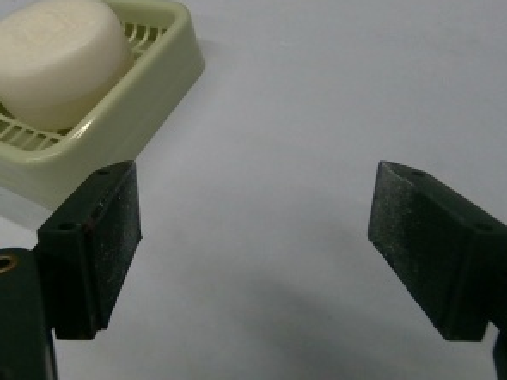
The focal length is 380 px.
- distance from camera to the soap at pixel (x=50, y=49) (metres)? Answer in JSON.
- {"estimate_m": 0.153}
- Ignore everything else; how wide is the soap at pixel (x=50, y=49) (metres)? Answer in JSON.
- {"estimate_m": 0.064}
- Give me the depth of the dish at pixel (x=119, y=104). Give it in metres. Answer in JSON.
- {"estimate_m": 0.161}
